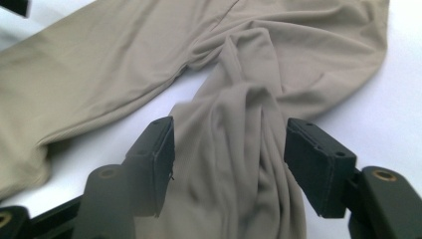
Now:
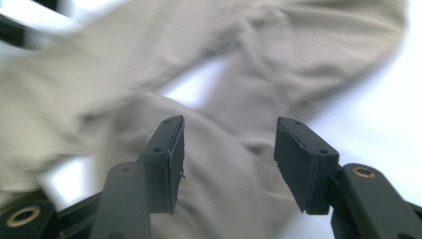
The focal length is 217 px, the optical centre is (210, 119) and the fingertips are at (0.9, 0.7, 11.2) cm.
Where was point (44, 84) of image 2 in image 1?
out of view
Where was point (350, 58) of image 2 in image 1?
[339, 77]
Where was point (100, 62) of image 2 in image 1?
[62, 70]
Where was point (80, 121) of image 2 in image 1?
[34, 147]
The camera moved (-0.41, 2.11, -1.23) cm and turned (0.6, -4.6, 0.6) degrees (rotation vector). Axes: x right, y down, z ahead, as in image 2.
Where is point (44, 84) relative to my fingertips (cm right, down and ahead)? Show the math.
Same point in image 1: out of view, so can't triangulate
Estimated depth ≈ 22.2 cm
Right of the camera ≈ -17.2 cm
Down from the camera ≈ -3.6 cm
From the fingertips = (right, down, depth) - fingertips = (-17.2, -3.6, 22.2) - (0.9, 0.7, 11.2) = (-18.1, -4.3, 11.0) cm
Would the fingertips close on that exact spot? no
